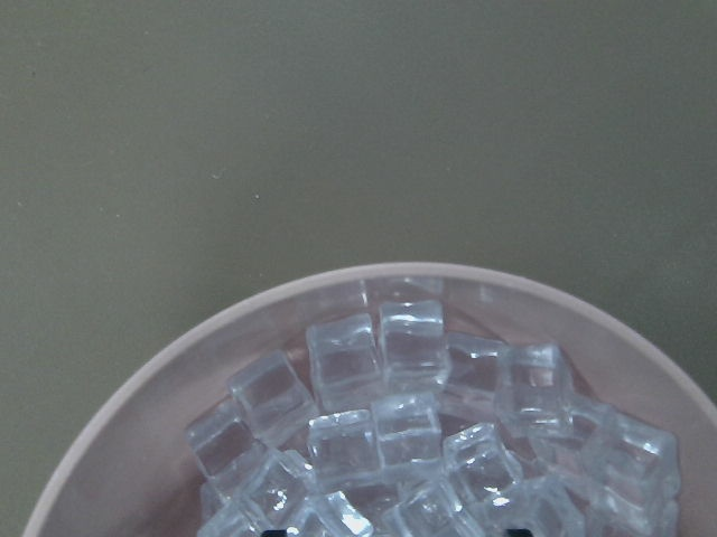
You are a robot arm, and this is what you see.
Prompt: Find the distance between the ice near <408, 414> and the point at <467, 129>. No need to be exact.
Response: About 131 millimeters.

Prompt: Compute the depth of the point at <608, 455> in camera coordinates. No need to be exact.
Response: About 159 millimeters.

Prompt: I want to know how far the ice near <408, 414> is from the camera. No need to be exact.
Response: About 170 millimeters.

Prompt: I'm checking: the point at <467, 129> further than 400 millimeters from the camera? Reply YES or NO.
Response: NO.

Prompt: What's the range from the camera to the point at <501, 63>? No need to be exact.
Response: About 236 millimeters.

